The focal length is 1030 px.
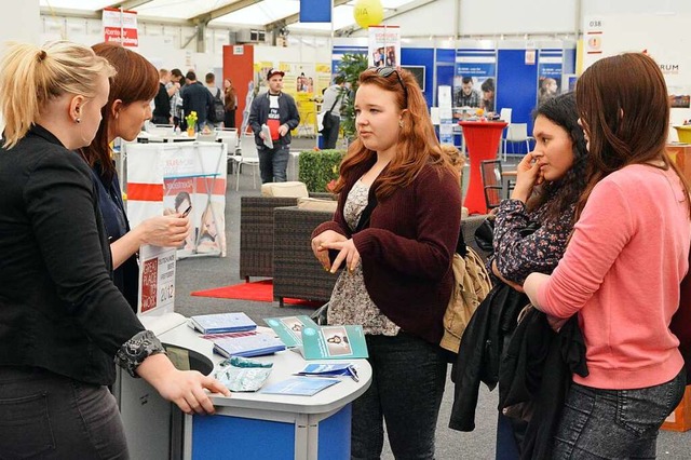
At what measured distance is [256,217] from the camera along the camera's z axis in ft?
24.8

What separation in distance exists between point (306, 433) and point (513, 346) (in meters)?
0.49

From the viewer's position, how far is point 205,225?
9.20 metres

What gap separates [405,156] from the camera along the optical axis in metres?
2.72

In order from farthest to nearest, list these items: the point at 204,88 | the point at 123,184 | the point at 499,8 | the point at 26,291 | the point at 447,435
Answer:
1. the point at 499,8
2. the point at 204,88
3. the point at 123,184
4. the point at 447,435
5. the point at 26,291

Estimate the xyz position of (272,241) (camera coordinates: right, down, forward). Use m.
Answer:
(-0.54, 0.08, 7.58)

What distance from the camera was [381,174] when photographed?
9.04 feet

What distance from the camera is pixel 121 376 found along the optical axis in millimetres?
2414

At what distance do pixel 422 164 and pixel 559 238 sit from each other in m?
0.60

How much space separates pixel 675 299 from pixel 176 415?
1199 mm

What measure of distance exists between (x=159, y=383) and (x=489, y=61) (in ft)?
70.1

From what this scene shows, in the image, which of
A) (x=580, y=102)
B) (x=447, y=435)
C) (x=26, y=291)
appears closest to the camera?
(x=26, y=291)

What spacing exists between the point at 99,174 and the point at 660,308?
131 cm

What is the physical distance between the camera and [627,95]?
2.03m

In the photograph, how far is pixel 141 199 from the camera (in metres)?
8.20

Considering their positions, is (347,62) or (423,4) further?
(423,4)

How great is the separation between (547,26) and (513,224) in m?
24.9

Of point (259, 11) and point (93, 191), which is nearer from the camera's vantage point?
point (93, 191)

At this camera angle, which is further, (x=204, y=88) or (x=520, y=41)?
(x=520, y=41)

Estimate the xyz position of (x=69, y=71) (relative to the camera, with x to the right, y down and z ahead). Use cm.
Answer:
(-48, -28, 181)

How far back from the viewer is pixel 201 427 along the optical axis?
2146 millimetres

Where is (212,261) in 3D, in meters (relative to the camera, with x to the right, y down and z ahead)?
(-1.18, 0.28, 9.10)

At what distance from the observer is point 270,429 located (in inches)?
83.1
